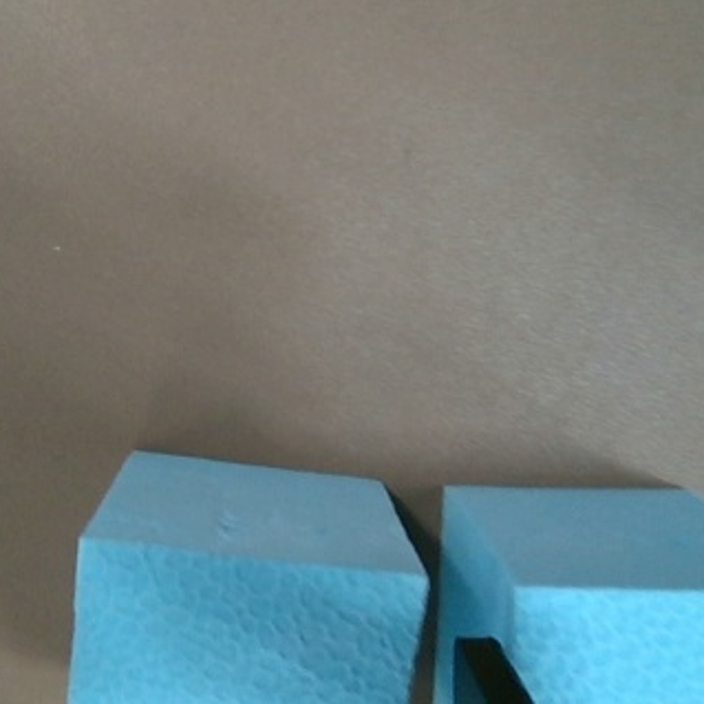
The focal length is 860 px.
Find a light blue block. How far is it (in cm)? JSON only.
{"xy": [250, 596], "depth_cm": 14.4}
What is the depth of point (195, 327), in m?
0.197
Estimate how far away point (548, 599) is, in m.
0.144
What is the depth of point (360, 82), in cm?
19.0
